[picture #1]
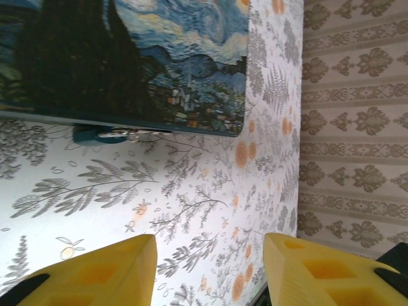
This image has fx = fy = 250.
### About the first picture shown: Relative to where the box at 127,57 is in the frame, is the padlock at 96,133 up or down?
down

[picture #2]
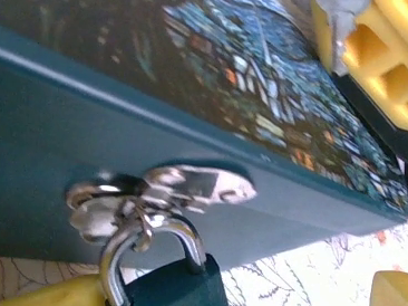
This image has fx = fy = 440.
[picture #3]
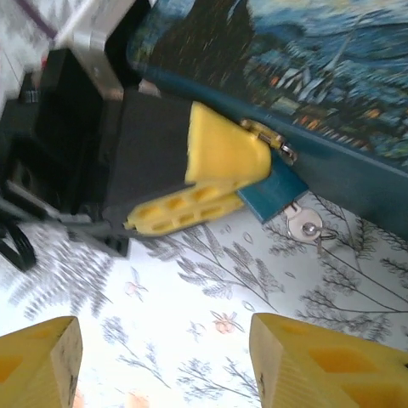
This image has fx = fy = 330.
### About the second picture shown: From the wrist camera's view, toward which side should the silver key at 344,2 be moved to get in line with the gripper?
left

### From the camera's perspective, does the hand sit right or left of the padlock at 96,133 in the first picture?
right

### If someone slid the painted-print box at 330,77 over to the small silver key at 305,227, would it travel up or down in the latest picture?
down

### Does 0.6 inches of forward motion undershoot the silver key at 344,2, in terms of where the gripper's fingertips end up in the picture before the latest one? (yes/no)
yes

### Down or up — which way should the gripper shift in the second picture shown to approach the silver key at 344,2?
up

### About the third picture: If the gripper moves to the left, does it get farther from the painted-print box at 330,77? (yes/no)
yes

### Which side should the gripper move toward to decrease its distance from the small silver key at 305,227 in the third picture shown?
right

